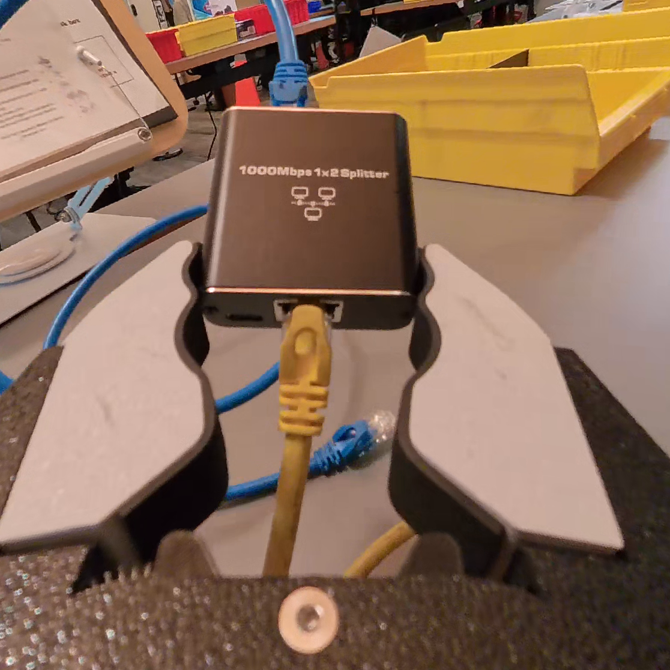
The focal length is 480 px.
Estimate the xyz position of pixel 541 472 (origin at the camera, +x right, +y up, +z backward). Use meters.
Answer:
(0.029, -0.019, -0.072)

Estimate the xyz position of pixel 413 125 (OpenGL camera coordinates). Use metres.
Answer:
(0.073, 0.201, -0.445)

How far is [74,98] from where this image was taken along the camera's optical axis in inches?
15.03

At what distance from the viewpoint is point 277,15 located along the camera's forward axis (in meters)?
0.144

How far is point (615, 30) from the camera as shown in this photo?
46.2 cm

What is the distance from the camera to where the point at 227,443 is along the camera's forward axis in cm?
24.8

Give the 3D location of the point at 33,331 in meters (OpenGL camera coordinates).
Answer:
(-0.238, 0.004, -0.371)

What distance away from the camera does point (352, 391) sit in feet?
0.858

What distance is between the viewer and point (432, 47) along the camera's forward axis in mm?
589

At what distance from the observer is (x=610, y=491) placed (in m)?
0.070

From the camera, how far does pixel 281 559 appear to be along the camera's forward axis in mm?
112

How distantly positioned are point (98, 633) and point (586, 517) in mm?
59

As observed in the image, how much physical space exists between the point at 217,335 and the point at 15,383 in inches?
9.68

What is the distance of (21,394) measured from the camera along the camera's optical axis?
0.079m

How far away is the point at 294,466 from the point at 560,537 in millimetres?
59
